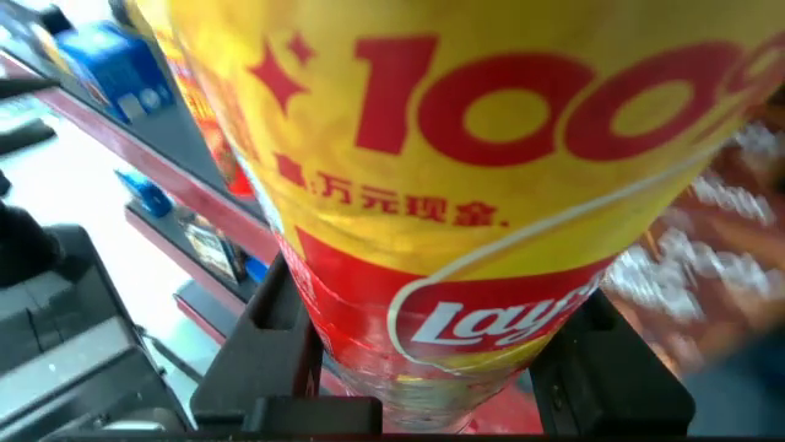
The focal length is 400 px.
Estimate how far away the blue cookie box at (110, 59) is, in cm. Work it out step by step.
Physical size ≈ 14.1 cm
Edge pixels: (91, 24), (141, 117)
Size in pixels = √((141 − 91)² + (117 − 24)²) = 106 px
Depth = focal length × physical size / size in pixels = 400 × 14.1 / 106 = 53.2 cm
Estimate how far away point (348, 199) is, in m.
0.047
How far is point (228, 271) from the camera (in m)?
0.822
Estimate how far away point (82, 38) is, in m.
0.543
